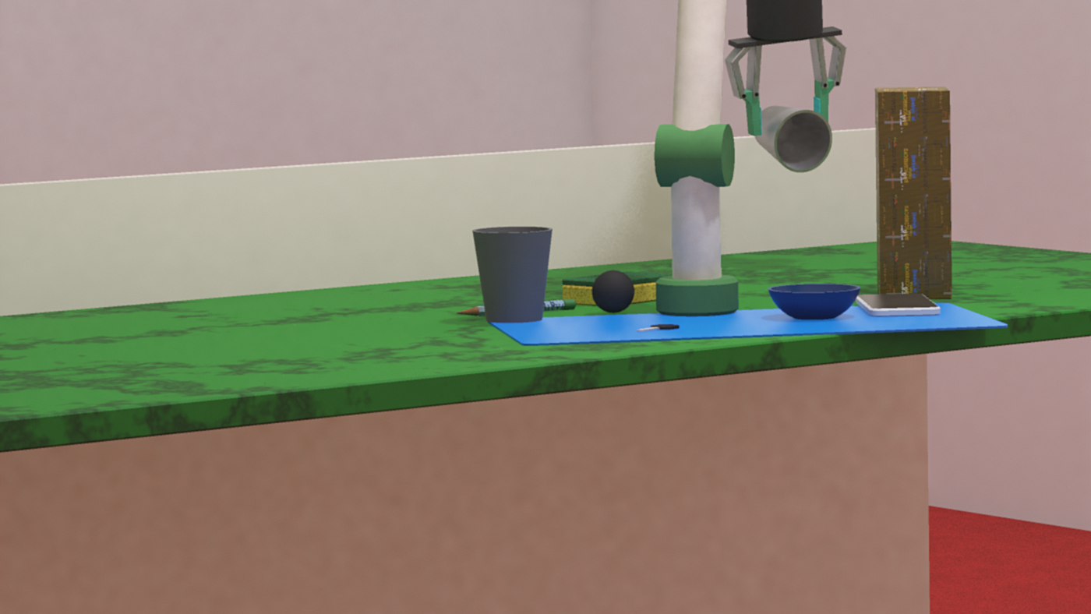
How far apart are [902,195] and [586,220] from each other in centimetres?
55.6

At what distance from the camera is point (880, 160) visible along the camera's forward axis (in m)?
4.163

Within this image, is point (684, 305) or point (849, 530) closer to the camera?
point (684, 305)

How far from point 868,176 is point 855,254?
0.595 feet

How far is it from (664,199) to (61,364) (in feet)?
3.659

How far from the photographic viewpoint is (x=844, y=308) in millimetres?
3975

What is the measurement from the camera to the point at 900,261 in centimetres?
417.2

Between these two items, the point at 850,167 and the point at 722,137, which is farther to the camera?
the point at 850,167

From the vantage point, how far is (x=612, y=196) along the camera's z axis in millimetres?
4641

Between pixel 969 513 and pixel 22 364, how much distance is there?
11.948 feet

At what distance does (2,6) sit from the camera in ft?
23.451

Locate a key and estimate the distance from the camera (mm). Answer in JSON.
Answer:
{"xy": [660, 327], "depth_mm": 3916}

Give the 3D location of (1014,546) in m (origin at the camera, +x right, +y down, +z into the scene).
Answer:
(0.780, 0.399, 6.798)

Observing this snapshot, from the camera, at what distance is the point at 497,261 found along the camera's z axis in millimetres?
3995

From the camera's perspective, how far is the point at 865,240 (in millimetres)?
4862

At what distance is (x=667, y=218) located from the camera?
4.688 meters

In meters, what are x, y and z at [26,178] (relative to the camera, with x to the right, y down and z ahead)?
(-0.916, -0.226, 7.200)

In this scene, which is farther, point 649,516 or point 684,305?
point 649,516

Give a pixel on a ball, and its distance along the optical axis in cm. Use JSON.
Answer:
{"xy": [612, 291], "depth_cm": 406.0}
